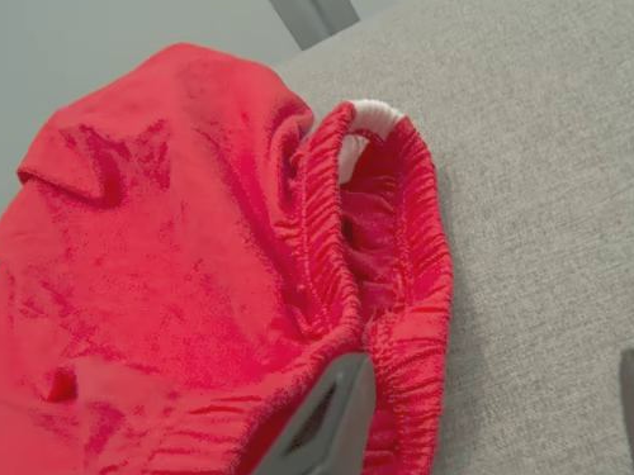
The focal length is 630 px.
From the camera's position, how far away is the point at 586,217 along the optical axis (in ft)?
0.564

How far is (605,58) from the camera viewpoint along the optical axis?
8.72 inches

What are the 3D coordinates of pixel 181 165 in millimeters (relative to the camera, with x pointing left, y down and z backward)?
(45, -24, -241)

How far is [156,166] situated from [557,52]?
6.22 inches

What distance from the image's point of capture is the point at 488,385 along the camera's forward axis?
0.152 metres

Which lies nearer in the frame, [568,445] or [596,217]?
[568,445]

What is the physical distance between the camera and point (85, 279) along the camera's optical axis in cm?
25.6

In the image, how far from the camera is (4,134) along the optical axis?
0.823 metres

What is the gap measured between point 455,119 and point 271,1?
52.9cm

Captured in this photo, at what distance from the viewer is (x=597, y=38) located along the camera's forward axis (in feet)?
0.763

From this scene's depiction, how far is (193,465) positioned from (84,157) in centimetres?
16.4

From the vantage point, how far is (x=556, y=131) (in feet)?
0.675

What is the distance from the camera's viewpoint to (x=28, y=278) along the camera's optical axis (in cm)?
26.9

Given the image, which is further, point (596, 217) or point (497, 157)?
point (497, 157)

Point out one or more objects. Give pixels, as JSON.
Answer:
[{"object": "garment", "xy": [80, 413]}]

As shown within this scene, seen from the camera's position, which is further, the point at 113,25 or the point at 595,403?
the point at 113,25

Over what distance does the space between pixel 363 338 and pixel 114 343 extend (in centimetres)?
10.4

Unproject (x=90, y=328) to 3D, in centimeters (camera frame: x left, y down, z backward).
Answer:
(7.7, 3.3, -24.0)
